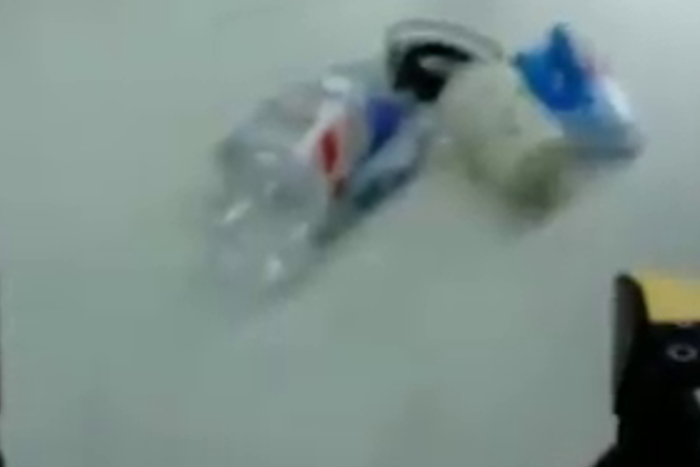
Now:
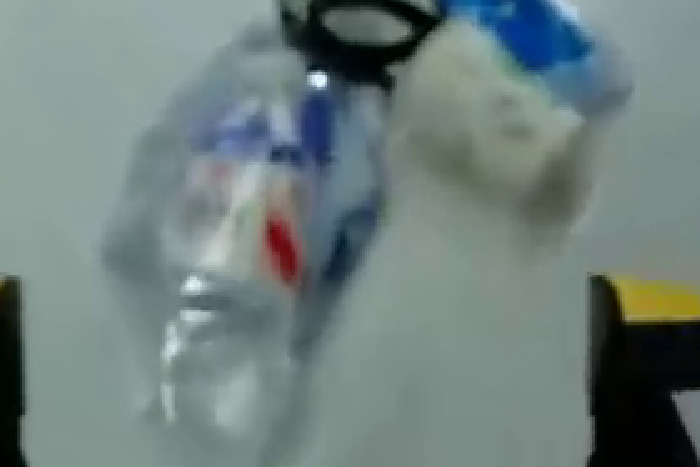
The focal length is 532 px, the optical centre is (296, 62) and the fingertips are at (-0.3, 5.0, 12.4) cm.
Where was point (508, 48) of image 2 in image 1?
[531, 86]
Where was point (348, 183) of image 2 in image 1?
[394, 156]
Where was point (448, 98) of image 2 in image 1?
[471, 107]
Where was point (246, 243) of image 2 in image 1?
[306, 140]
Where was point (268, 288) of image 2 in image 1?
[313, 174]
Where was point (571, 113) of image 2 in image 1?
[556, 131]
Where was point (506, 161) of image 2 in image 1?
[499, 154]
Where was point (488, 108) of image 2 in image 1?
[496, 116]
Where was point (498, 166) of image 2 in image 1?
[494, 158]
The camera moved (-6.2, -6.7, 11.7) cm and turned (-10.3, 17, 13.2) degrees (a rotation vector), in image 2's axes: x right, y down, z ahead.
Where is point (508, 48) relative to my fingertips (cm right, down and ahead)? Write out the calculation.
Match in image 1: (531, 86)
Lens distortion: too large to triangulate
Depth by eye ≈ 31.6 cm
Right of the camera ≈ 13.3 cm
Down from the camera ≈ -0.9 cm
From the fingertips = (right, down, depth) - fingertips = (13.3, -0.9, 31.6) - (-0.3, 5.0, 12.4) = (13.6, -5.9, 19.2) cm
Between the fingers? no
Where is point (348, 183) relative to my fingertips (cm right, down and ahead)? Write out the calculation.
Match in image 1: (394, 156)
Lens distortion: small
Without the rotation = (394, 156) rotated by (10.3, -17, -13.2) degrees = (243, 53)
Disparity in y = 53 - 183 = -130 px
Pixels from centre = 53 - 62 = -9 px
Depth = (focal length * move down - pixels from centre * move ahead) / disparity = (532 * (-6.7) - (-9) * 11.7) / (-130) = (-3564.4 - (-105.3)) / (-130) = -3459.1 / (-130) = 26.6 cm
Right of the camera = (x - centre x) * depth / focal length = (348 - 296) * 26.6 / 532 = 2.6 cm
Down from the camera = (y - centre y) * depth / focal length = (183 - 62) * 26.6 / 532 = 6.1 cm
From the fingertips = (right, down, depth) - fingertips = (2.6, 6.1, 26.6) - (-0.3, 5.0, 12.4) = (2.9, 1.1, 14.2) cm
Between the fingers? no
